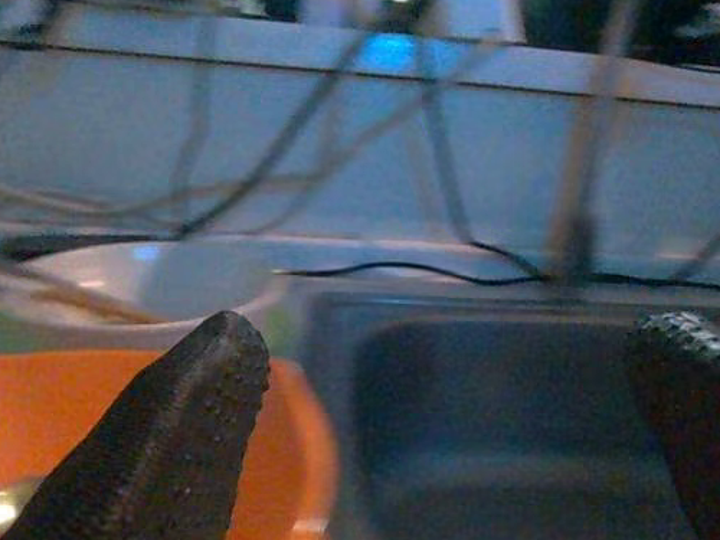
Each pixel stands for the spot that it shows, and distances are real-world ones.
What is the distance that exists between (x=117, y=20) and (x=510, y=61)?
1.109ft

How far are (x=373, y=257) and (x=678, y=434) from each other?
51.4 centimetres

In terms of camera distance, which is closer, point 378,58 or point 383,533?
point 383,533

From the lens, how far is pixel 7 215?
0.560 m

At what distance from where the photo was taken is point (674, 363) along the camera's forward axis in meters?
0.083

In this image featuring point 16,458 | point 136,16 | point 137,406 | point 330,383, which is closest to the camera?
point 137,406

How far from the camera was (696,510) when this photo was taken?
7.7 cm

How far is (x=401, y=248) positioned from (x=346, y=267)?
5.8 centimetres

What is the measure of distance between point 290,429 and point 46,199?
431 millimetres

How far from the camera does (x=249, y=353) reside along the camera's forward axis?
0.095m

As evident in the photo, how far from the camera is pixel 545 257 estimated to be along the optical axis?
59.1 centimetres

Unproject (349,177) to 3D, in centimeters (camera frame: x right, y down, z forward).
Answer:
(-1.0, -8.7, 56.3)

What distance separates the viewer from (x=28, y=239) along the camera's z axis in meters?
0.547

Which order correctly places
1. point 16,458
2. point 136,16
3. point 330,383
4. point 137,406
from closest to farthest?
point 137,406
point 16,458
point 330,383
point 136,16

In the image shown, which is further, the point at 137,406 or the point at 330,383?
the point at 330,383

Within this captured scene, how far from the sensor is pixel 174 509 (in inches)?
2.68

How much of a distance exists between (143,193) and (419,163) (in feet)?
0.842

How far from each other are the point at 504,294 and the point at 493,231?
66mm

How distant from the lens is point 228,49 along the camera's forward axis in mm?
522

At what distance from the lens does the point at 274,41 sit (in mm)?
521

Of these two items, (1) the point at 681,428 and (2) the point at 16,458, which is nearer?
(1) the point at 681,428

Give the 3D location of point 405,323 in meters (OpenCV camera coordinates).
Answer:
(0.040, 0.047, 0.507)

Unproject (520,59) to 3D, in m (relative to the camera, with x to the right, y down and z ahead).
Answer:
(0.145, -0.190, 0.529)
